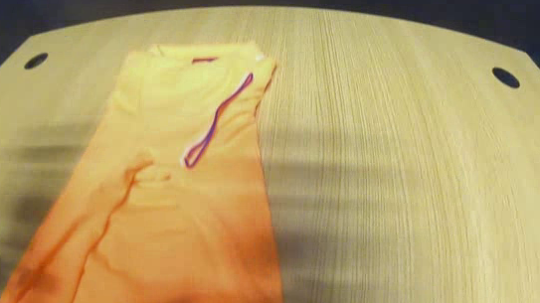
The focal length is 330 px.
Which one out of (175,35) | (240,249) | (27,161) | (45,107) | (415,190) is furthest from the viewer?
(175,35)

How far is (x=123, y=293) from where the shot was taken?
0.21 m

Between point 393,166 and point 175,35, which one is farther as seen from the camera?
point 175,35

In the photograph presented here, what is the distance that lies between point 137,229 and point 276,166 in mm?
146

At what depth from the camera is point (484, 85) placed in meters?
0.41

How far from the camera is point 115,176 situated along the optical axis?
0.27 m

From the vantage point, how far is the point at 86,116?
0.37 metres

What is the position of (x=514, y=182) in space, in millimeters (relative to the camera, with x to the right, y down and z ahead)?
(286, 26, 290)

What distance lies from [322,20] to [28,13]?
69.1 centimetres

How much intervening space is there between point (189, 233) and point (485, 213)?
0.29 meters

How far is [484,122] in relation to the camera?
354 millimetres

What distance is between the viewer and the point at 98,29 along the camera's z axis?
0.57m

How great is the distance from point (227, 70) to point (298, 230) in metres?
0.26

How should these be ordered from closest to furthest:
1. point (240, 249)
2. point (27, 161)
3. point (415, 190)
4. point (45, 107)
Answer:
point (240, 249)
point (415, 190)
point (27, 161)
point (45, 107)

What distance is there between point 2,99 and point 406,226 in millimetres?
667

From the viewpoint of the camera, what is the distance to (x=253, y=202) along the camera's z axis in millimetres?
265

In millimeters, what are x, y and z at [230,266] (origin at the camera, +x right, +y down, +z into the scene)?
(-29, 99, 225)

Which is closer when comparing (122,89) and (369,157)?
(369,157)

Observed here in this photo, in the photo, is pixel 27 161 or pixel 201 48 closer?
pixel 27 161

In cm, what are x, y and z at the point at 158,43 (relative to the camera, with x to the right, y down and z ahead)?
(-18.3, -21.6, 49.5)

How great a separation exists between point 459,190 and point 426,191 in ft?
0.14

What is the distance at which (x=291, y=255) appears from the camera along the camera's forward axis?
0.24m

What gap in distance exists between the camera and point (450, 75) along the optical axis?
16.55 inches
